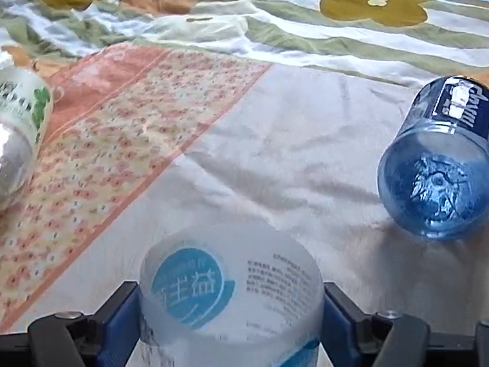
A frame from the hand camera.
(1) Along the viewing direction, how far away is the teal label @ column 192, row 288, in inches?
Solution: Relative to the camera, the teal label @ column 192, row 288 sits at a depth of 4.4 in.
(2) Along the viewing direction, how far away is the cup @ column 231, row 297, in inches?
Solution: Relative to the camera, the cup @ column 231, row 297 sits at a depth of 4.3 in.
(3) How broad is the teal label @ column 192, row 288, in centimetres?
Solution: From the image, the width of the teal label @ column 192, row 288 is estimated at 1.7 cm.
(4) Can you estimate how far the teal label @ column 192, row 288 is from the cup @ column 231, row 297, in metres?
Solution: distance from the cup @ column 231, row 297 to the teal label @ column 192, row 288 is roughly 0.010 m
